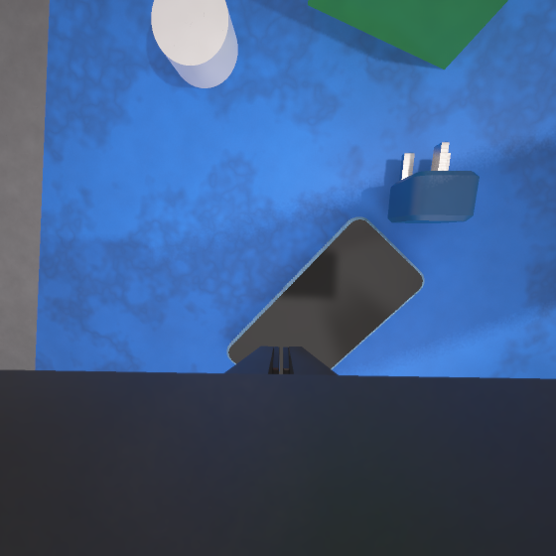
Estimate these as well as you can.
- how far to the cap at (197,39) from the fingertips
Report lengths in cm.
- Around 18.9 cm to the cap at (197,39).
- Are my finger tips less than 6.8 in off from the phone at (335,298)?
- yes
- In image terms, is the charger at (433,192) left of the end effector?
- no
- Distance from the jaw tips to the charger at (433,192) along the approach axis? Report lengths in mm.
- Close to 41 mm.
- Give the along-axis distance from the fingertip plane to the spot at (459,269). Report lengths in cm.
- Approx. 8.3 cm.
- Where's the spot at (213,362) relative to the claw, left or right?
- Easy: left.
